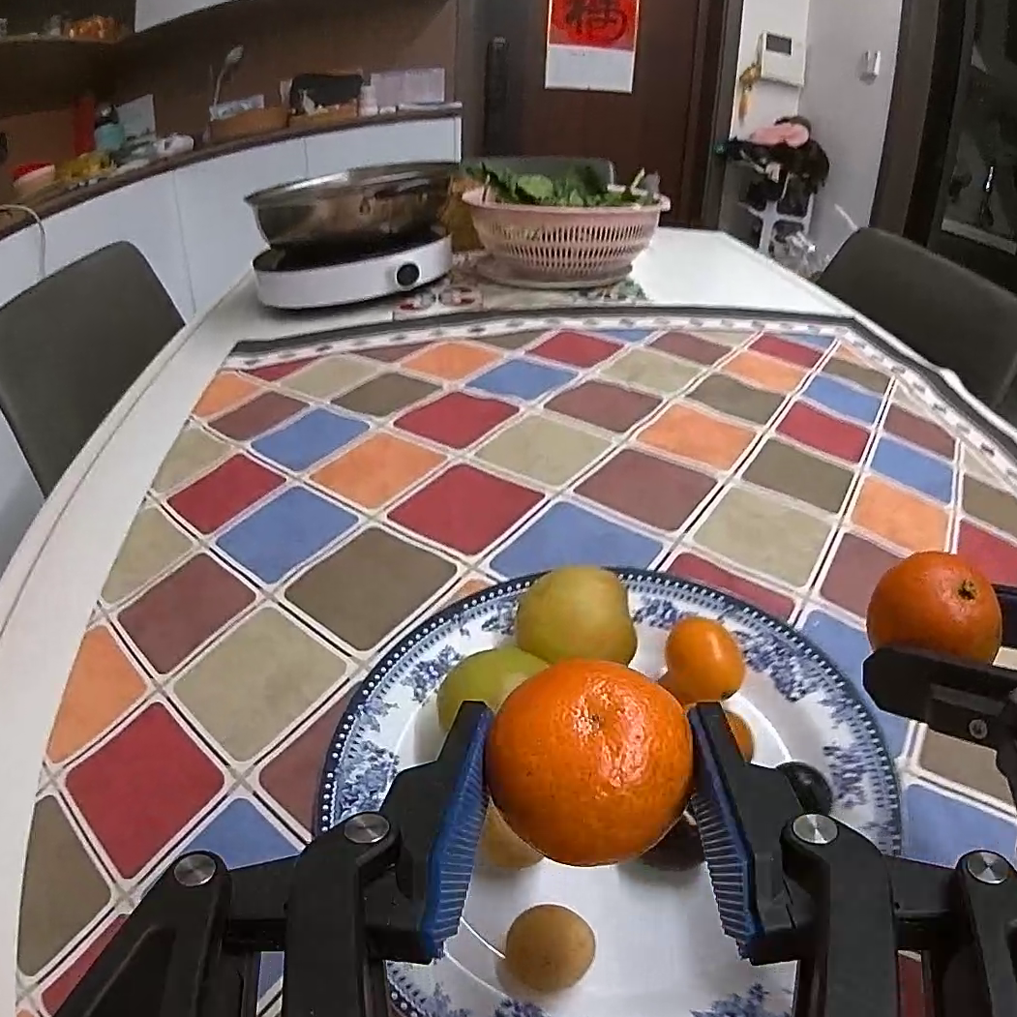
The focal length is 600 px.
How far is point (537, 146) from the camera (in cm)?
179.4
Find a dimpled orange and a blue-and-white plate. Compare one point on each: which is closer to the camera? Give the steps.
Dimpled orange: at (587, 762), depth ≈ 9.4 cm
Blue-and-white plate: at (669, 1011), depth ≈ 14.6 cm
Depths: 9.4 < 14.6
Answer: dimpled orange
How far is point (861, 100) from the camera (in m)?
1.341
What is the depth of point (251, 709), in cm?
22.5
